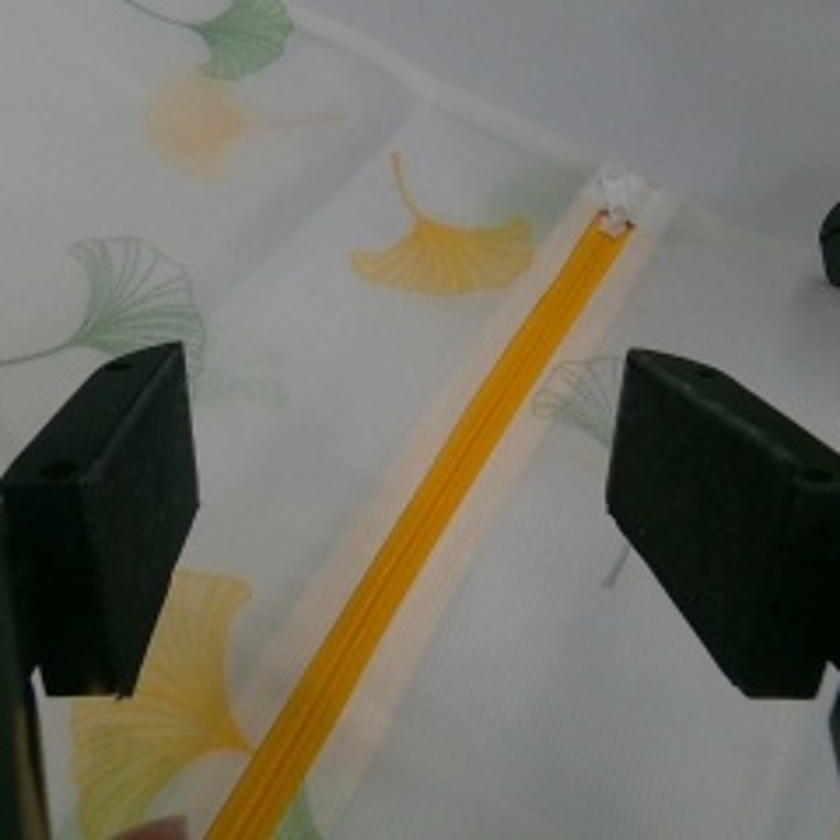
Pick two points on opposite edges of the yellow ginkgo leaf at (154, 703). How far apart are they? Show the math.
Physical size: about 2.8 cm
Opposite edges: (82, 702), (229, 705)
Size in pixels = sqrt((229 - 82)^2 + (705 - 702)^2) = 147 px
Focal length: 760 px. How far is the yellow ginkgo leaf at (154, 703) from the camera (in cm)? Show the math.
Depth = focal length * physical size / size in pixels = 760 * 2.8 / 147 = 14.5 cm
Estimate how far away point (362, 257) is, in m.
0.216
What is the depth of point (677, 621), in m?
0.177
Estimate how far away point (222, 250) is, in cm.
20.9
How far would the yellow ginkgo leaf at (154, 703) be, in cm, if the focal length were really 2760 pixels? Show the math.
Depth = focal length * physical size / size in pixels = 2760 * 2.8 / 147 = 52.6 cm
